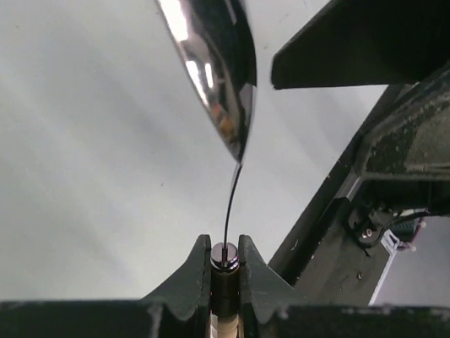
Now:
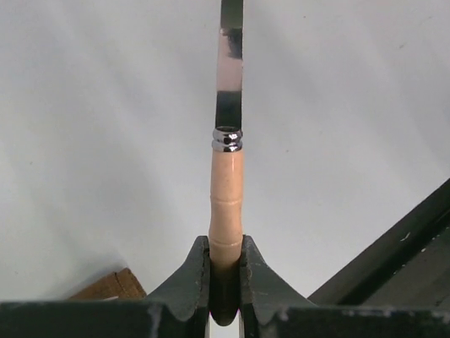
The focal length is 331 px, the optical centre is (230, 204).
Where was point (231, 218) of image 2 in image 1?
moved
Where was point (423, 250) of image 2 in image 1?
[312, 257]
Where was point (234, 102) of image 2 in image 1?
moved
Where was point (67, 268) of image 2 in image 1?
out of view
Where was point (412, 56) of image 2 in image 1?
hidden
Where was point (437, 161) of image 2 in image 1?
[312, 164]
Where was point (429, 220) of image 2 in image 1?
[312, 224]
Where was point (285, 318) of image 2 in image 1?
on the gripper
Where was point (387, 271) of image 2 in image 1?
hidden
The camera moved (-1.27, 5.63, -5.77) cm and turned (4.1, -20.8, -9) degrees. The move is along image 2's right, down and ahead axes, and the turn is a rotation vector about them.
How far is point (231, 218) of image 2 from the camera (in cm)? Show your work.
In image 1: it moved, so can't triangulate
Estimated depth: about 10.8 cm
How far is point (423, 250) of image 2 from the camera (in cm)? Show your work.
In image 1: (312, 257)
Lens distortion: small
With the camera's turn undone = (312, 257) rotated by (-4.1, 20.8, 9) degrees = (447, 319)
Parallax in y = 319 - 250 = 69 px
Pixels from centre = 319 - 204 = 115 px
Depth = (focal length * move down - pixels from centre * move ahead) / parallax = (331 * 5.63 - 115 * (-5.77)) / 69 = (1863.53 - (-663.55)) / 69 = 2527.08 / 69 = 36.6 cm
